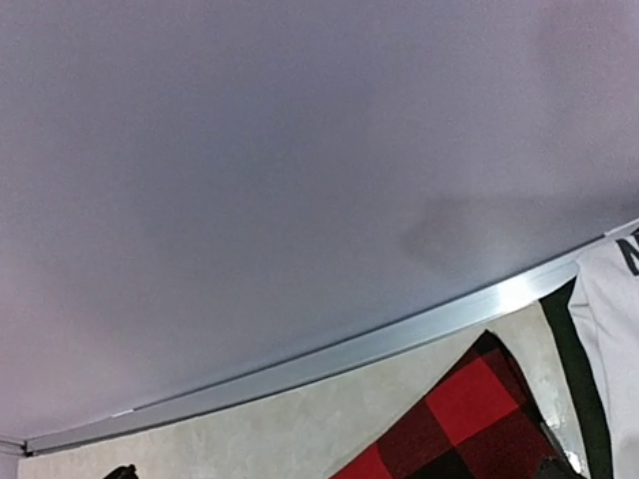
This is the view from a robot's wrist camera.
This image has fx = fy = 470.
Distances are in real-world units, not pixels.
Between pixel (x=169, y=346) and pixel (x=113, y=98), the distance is 209 mm.
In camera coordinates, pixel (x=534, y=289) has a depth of 243 mm.
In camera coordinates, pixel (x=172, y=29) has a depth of 121 mm.
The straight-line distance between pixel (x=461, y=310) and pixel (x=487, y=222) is 76 mm.
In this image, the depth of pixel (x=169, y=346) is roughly 305 mm.
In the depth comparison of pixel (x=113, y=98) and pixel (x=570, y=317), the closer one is pixel (x=113, y=98).
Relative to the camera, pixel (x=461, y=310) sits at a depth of 269 mm.
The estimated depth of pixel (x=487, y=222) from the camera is 214 mm.
